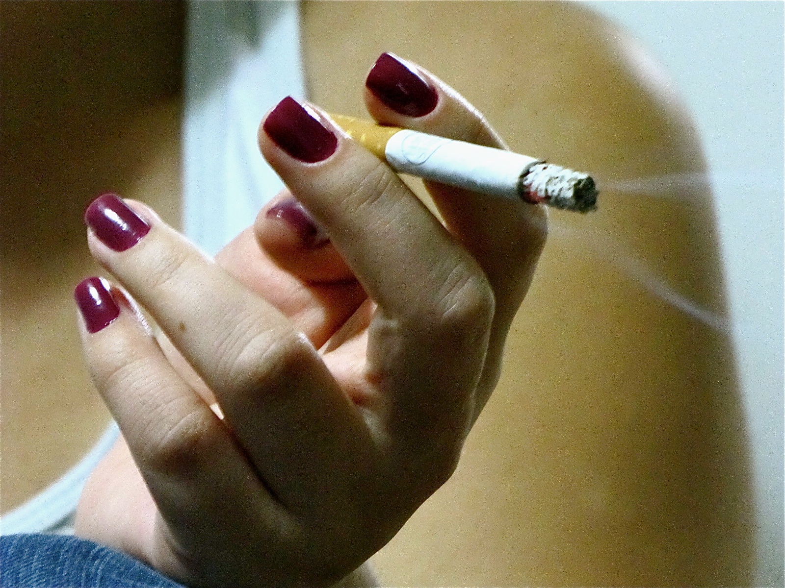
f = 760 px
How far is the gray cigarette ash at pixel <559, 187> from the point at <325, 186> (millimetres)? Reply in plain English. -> Approximately 54 mm.
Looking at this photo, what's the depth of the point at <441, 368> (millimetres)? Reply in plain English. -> It's about 186 mm away.
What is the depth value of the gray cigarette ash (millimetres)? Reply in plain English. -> Roughly 154 mm from the viewpoint.
